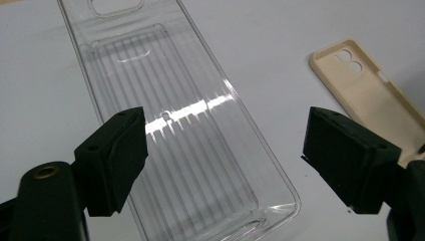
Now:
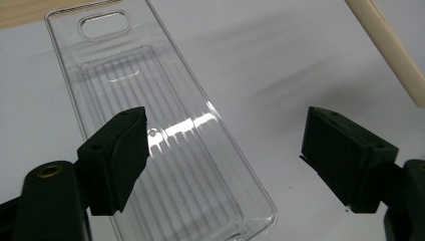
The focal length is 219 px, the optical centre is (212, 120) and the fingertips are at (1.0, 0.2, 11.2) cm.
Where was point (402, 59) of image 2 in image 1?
out of view
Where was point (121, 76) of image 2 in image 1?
[133, 56]
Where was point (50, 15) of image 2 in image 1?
out of view
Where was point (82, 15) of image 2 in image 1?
out of view
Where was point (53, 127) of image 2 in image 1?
[65, 107]
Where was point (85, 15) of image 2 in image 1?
out of view
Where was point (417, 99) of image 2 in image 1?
out of view
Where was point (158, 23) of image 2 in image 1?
[175, 0]
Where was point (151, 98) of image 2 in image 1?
[164, 79]
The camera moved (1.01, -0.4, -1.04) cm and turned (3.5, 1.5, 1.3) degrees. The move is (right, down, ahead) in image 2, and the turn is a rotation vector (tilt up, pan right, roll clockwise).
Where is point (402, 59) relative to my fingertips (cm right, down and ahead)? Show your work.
Same point in image 1: out of view, so can't triangulate
Depth by eye ≈ 14.6 cm
Right of the camera ≈ 12.9 cm
Down from the camera ≈ -4.1 cm
From the fingertips = (right, down, depth) - fingertips = (12.9, -4.1, 14.6) - (1.0, 0.2, 11.2) = (11.9, -4.3, 3.4) cm
Between the fingers? no
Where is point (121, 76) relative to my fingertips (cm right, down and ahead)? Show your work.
Same point in image 1: (133, 56)
Lens distortion: small
With the camera's turn undone = (133, 56) rotated by (-3.5, -1.5, -1.3) degrees = (126, 72)
Disparity in x = 126 - 121 = 5 px, too small to triangulate
Depth by eye ≈ 26.7 cm
Right of the camera = (x - centre x) × depth / focal length = (121 - 212) × 26.7 / 219 = -11.1 cm
Down from the camera = (y - centre y) × depth / focal length = (76 - 120) × 26.7 / 219 = -5.4 cm
From the fingertips = (right, down, depth) - fingertips = (-11.1, -5.4, 26.7) - (1.0, 0.2, 11.2) = (-12.1, -5.6, 15.5) cm
Between the fingers? no
